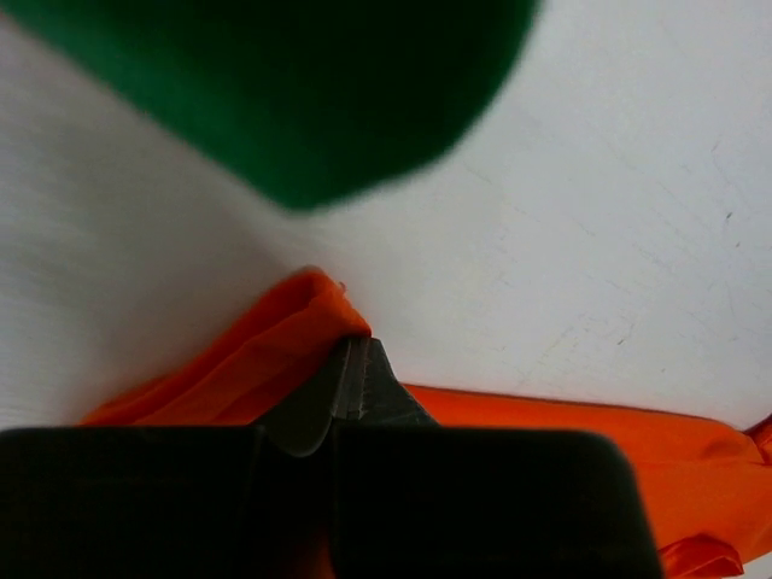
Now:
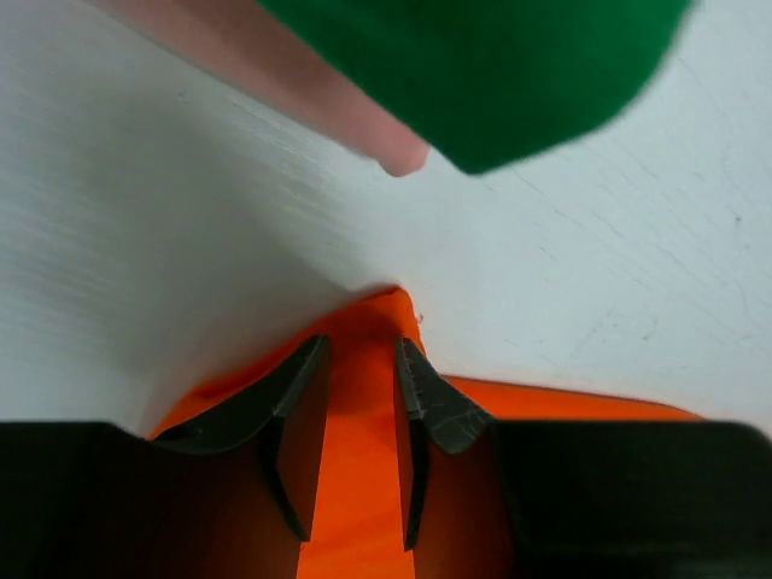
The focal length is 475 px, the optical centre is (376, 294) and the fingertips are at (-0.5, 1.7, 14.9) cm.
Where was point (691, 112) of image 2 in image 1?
[680, 94]
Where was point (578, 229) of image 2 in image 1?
[542, 228]
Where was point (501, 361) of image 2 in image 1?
[454, 366]
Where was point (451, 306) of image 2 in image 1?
[394, 307]
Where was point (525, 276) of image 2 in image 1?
[480, 279]
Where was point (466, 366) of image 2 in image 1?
[413, 371]
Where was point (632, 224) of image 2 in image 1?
[606, 222]
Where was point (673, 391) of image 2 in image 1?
[651, 395]
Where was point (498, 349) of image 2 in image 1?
[451, 354]
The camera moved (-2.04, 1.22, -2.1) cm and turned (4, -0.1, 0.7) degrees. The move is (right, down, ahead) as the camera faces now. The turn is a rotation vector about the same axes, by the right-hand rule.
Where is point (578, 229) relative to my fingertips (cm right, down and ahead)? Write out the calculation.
Match in image 1: (542, 228)
Lens distortion: small
Corrected for the turn = (542, 228) rotated by (-4, 0.1, -0.7) degrees = (541, 259)
Disparity in x = 541 − 578 = -37 px
Pixels from centre = 541 − 376 = 165 px
Depth = (focal length × move right − pixels from centre × move ahead) ÷ disparity = (475 × (-2.04) − 165 × (-2.1)) ÷ (-37) = (-969 − (-346.5)) ÷ (-37) = -622.5 ÷ (-37) = 16.8 cm
Right of the camera = (x − centre x) × depth ÷ focal length = (578 − 376) × 16.8 ÷ 475 = 7.1 cm
Down from the camera = (y − centre y) × depth ÷ focal length = (229 − 294) × 16.8 ÷ 475 = -2.3 cm
Offset = (right, down, depth) − fingertips = (7.1, -2.3, 16.8) − (-0.5, 1.7, 14.9) = (7.6, -4.0, 1.9) cm
Between the fingers? no
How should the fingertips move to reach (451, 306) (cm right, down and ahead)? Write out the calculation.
Match in image 1: (394, 307)
Lens distortion: small
Corrected for the turn = (394, 307) rotated by (-4, 0.1, -0.7) degrees = (395, 340)
Disparity in x = 395 − 451 = -56 px
Pixels from centre = 395 − 376 = 19 px
Depth = (focal length × move right − pixels from centre × move ahead) ÷ disparity = (475 × (-2.04) − 19 × (-2.1)) ÷ (-56) = (-969 − (-39.9)) ÷ (-56) = -929.1 ÷ (-56) = 16.6 cm
Right of the camera = (x − centre x) × depth ÷ focal length = (451 − 376) × 16.6 ÷ 475 = 2.6 cm
Down from the camera = (y − centre y) × depth ÷ focal length = (306 − 294) × 16.6 ÷ 475 = 0.4 cm
Offset = (right, down, depth) − fingertips = (2.6, 0.4, 16.6) − (-0.5, 1.7, 14.9) = (3.1, -1.3, 1.7) cm
Between the fingers? no
